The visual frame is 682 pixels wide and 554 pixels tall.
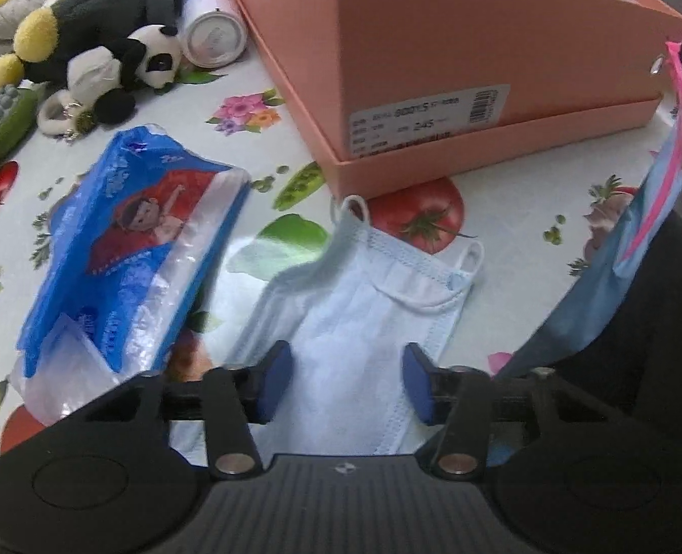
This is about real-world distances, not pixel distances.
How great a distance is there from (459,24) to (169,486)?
17.6cm

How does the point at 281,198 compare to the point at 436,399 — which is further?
the point at 281,198

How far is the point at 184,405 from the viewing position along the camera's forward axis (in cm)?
8.6

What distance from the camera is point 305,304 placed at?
0.573ft

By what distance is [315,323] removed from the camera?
0.17m

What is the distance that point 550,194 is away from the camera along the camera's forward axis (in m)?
0.21

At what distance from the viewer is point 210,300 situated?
0.17 m

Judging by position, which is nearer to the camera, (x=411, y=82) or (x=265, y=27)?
(x=411, y=82)

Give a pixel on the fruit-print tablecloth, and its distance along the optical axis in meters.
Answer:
(267, 112), 0.248 meters

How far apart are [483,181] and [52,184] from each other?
12.14 inches

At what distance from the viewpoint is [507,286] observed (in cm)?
18.2

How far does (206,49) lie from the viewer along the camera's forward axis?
0.888ft

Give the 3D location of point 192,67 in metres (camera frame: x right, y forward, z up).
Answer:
(-0.138, 0.291, 0.191)

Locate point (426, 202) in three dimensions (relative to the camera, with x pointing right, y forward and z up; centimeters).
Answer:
(4.7, 20.3, 4.1)

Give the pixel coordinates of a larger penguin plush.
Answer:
(95, 0)

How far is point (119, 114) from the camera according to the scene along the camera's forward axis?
25.2 cm

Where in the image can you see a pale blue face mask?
(363,309)

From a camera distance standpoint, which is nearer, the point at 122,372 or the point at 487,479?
the point at 487,479

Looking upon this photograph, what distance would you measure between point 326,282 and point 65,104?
0.28 m

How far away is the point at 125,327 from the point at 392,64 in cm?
15.6

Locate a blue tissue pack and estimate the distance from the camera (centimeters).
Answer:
(136, 244), 15.4 centimeters

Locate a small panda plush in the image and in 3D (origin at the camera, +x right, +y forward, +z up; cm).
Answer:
[121, 69], at (-18.1, 23.7, 16.7)
